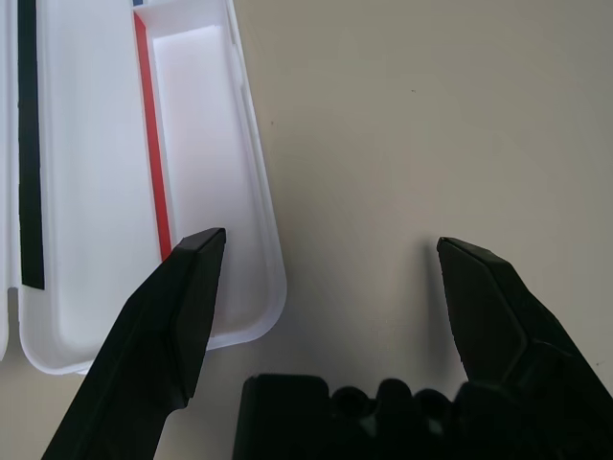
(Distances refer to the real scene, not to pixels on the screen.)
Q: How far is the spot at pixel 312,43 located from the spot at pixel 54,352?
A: 152mm
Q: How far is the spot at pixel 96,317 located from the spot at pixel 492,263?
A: 130mm
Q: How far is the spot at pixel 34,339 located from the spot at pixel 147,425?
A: 79mm
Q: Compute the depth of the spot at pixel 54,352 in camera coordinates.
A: 129mm
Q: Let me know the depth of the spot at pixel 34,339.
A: 127mm
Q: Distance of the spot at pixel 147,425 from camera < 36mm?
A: nope
